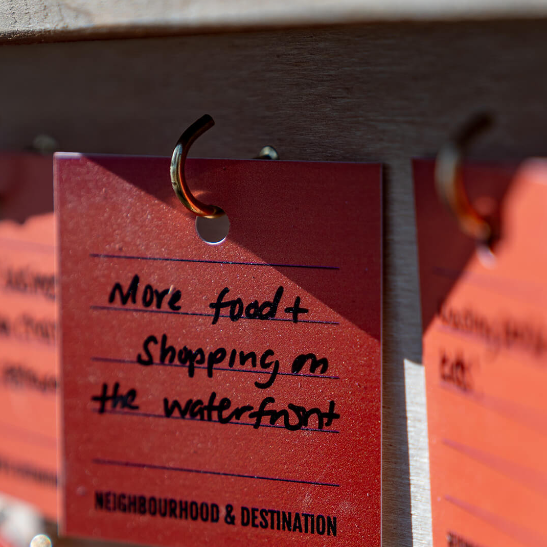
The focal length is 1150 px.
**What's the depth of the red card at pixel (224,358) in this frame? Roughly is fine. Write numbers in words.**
twenty-eight centimetres

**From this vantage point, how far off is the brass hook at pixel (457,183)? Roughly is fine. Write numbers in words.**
twenty-four centimetres

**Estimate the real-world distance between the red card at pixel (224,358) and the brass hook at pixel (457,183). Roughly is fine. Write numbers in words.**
seven centimetres

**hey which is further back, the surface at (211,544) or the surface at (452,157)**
the surface at (211,544)

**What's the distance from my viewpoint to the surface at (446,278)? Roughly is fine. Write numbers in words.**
twenty-five centimetres

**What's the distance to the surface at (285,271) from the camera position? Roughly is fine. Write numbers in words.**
twenty-seven centimetres

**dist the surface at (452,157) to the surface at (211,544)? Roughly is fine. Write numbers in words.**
eleven centimetres

